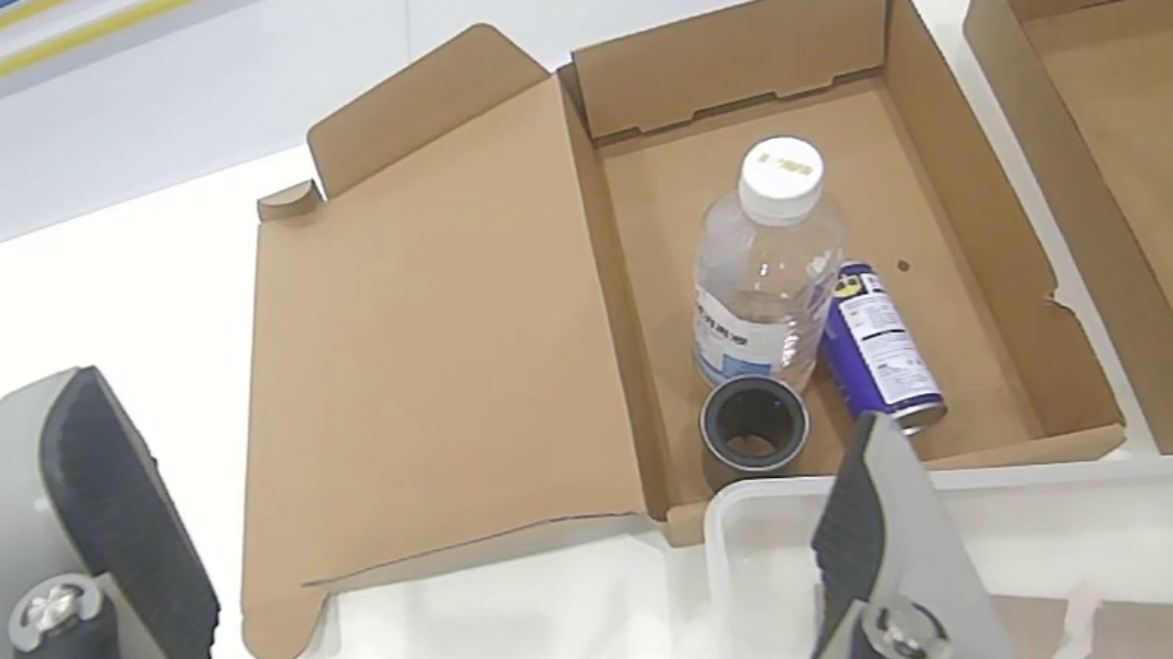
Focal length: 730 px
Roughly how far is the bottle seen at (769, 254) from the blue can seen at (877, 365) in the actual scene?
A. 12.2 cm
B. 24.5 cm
A

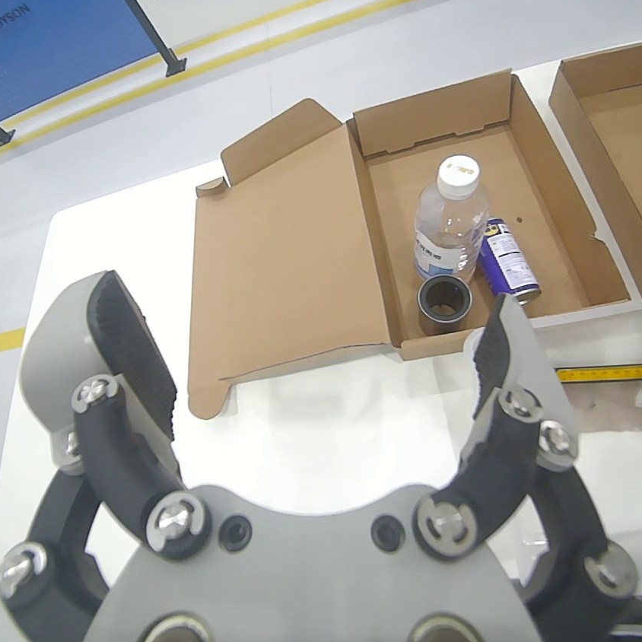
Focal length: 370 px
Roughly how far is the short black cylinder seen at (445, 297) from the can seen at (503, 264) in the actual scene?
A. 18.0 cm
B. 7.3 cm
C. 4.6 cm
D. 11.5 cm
B

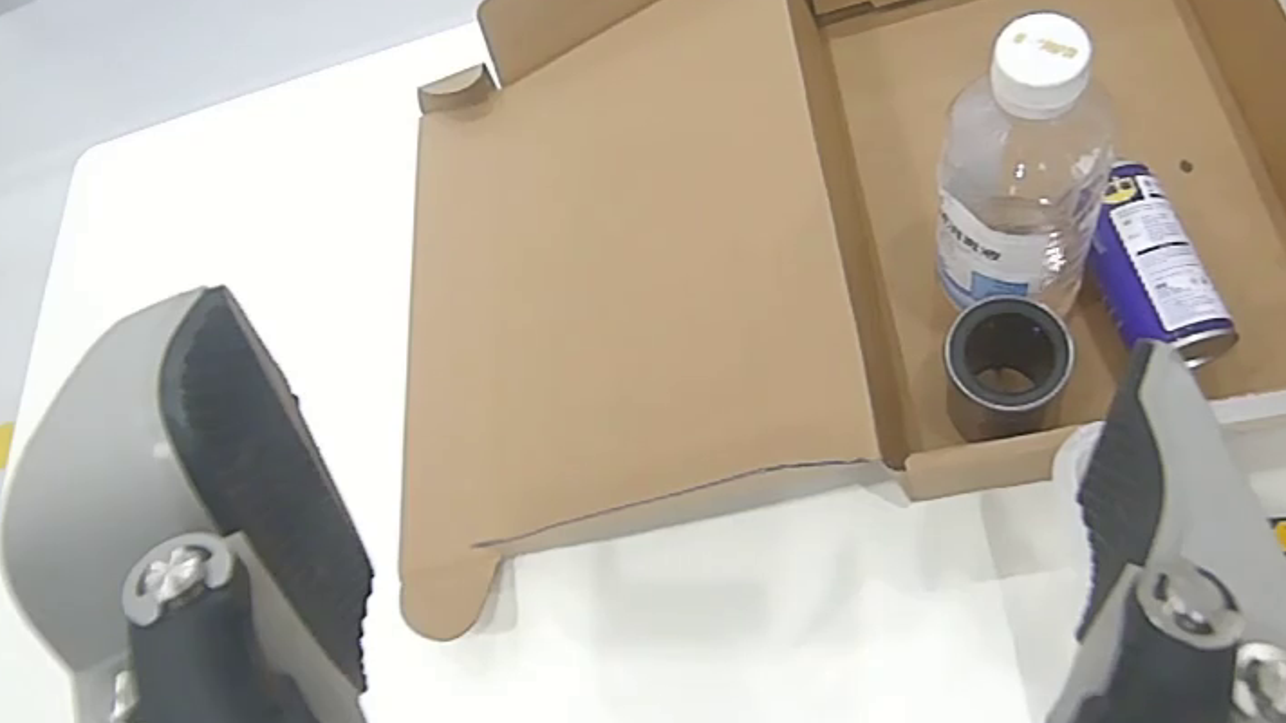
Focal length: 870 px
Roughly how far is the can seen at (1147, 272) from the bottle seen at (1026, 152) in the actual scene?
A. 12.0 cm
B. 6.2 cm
A

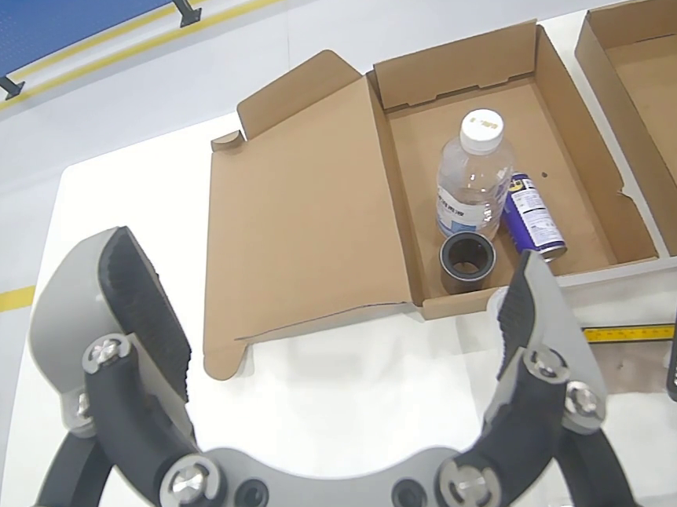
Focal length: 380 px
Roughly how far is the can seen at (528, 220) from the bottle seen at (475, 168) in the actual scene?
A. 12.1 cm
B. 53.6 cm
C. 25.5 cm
A

